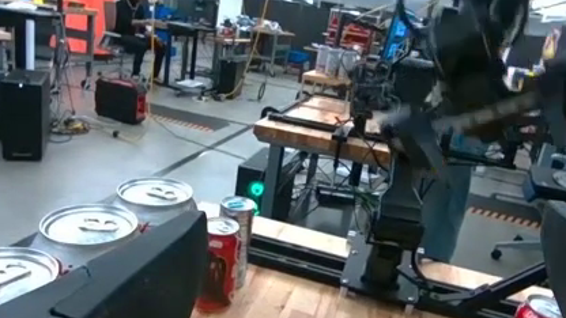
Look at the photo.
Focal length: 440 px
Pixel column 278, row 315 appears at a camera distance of 0.65 m.
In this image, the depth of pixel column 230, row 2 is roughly 5.54 m.
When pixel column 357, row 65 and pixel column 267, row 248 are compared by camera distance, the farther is pixel column 357, row 65.
